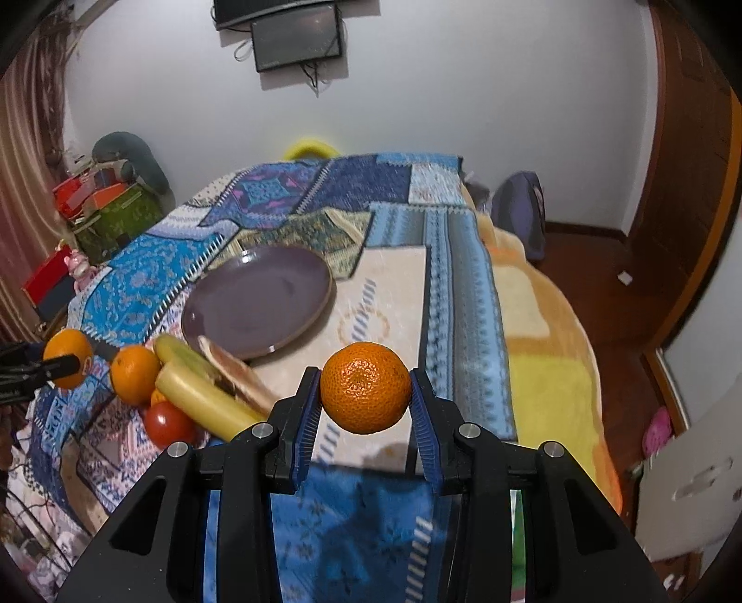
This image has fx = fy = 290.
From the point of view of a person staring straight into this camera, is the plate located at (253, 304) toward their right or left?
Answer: Right.
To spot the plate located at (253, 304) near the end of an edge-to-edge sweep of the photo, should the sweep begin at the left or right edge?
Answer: Right.
